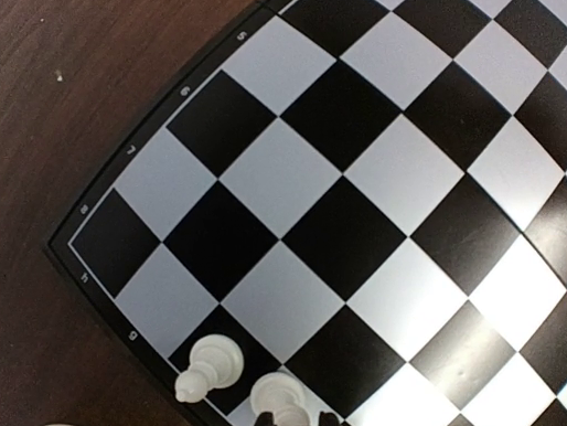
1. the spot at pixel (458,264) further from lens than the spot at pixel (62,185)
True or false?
False
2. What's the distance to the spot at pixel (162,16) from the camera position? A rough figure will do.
Estimated at 0.16 metres.
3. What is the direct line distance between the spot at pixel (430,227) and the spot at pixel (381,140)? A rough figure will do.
My estimate is 0.04 metres.
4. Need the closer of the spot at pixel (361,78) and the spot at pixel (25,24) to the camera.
Looks like the spot at pixel (361,78).
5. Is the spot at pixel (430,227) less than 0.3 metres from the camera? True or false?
True
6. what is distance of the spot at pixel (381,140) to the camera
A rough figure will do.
Maybe 0.13 metres.
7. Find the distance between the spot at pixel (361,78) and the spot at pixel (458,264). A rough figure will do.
About 0.08 metres.
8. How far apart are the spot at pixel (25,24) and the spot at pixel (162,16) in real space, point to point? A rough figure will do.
The distance is about 0.11 metres.
